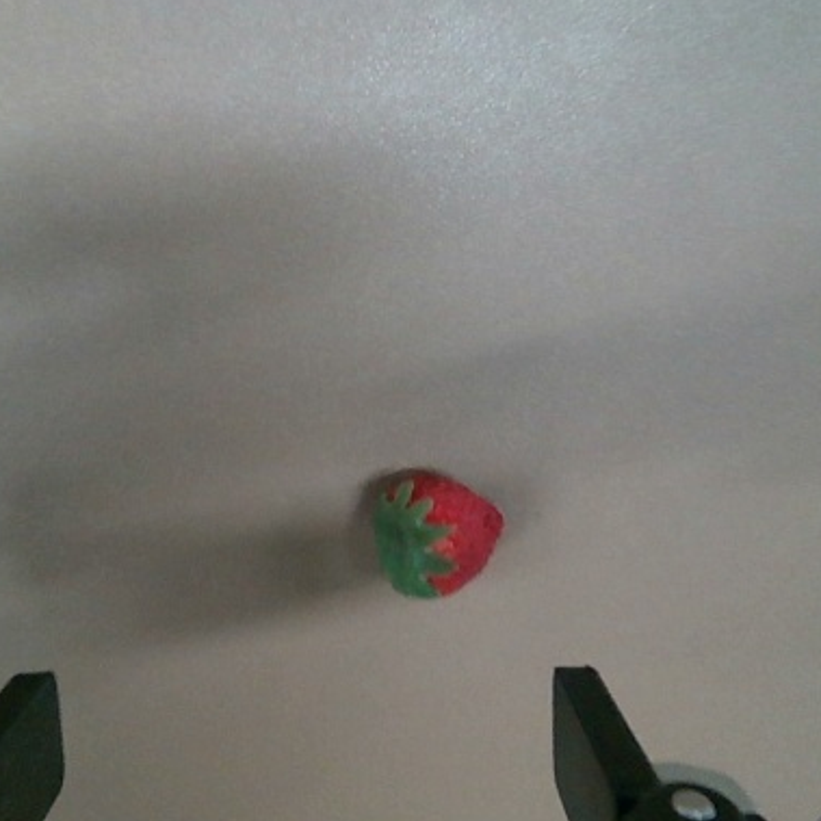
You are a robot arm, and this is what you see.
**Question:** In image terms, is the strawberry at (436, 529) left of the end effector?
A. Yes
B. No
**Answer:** B

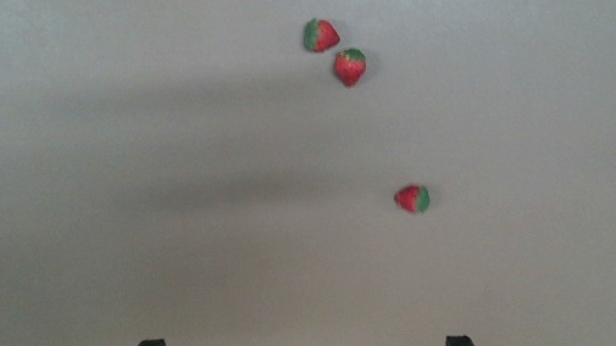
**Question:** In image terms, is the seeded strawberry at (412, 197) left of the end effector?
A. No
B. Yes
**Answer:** A

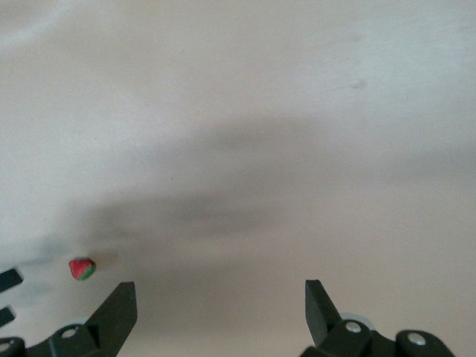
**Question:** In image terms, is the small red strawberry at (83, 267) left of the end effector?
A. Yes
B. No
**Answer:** A

